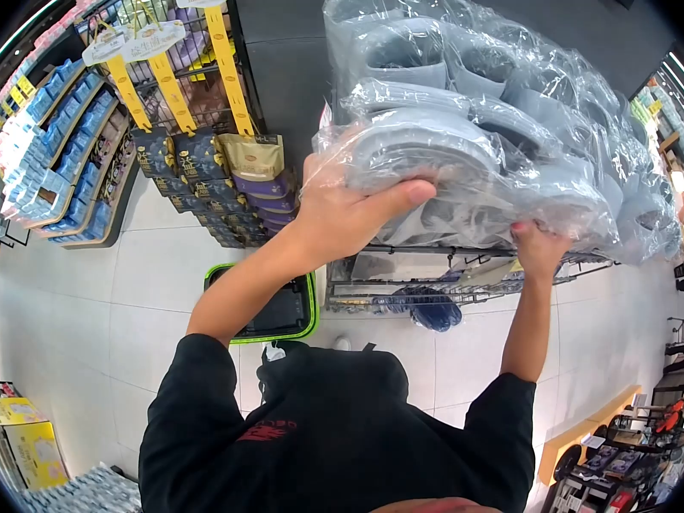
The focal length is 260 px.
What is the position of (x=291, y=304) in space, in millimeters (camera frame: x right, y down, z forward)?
(-286, 272, 1459)

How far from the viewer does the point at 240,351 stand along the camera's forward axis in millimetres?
1450

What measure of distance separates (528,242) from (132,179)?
8.734 ft

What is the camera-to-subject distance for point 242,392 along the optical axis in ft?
4.63

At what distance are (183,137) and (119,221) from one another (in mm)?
1760

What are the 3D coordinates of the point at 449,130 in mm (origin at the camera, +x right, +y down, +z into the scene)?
(55, -64, 114)

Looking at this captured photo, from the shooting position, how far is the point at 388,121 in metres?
0.12

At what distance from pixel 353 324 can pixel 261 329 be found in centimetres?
58.5

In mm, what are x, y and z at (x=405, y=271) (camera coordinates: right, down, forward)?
(154, 37, 627)

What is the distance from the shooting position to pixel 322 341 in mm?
1504

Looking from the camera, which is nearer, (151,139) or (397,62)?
(397,62)

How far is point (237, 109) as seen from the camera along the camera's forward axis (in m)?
0.56

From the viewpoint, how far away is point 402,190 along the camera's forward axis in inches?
6.32

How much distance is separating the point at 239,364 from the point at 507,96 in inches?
68.03

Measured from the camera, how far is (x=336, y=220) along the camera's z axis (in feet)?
0.63

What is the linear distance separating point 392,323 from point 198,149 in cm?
144.0

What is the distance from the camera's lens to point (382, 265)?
632mm

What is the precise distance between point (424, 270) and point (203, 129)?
0.72m

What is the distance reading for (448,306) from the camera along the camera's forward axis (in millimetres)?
1273
